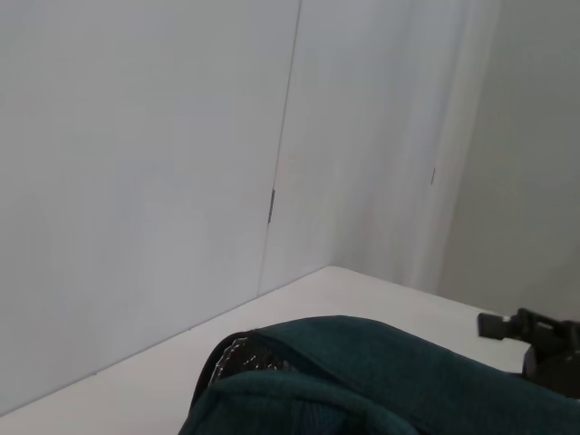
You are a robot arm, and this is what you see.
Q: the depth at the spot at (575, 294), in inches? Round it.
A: I'd say 59in.
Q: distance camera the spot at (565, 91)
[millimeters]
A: Maybe 1444mm.
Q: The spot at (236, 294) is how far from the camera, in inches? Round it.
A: Approximately 26in.
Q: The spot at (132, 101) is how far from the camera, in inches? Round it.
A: 17in or so.
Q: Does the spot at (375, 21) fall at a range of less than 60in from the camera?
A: Yep
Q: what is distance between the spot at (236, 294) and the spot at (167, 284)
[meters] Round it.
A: Around 0.13m, point to point.
